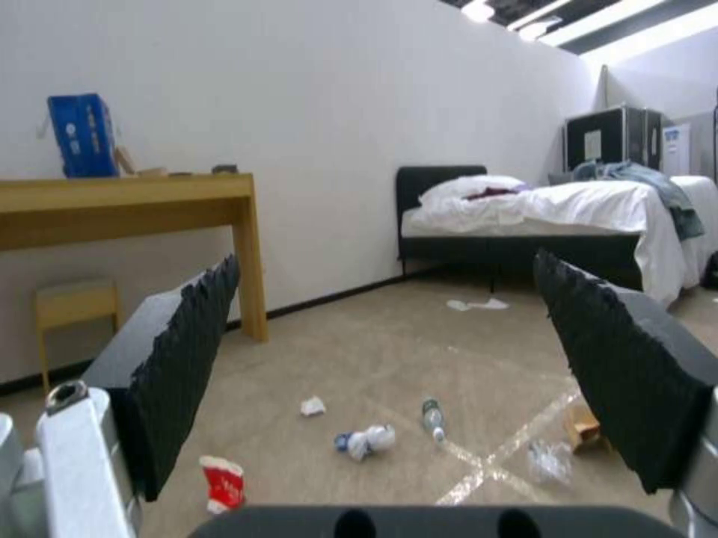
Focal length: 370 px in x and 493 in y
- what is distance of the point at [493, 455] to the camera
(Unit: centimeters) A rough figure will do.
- It's roughly 103 cm from the lens.
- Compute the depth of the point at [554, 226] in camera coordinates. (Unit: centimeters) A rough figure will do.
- 233 cm or so.
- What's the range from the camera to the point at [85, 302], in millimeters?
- 1870 mm from the camera.
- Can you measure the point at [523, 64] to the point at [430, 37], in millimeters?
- Best guess: 1729 mm.
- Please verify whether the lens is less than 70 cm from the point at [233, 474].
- No
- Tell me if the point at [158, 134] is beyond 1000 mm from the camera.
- Yes
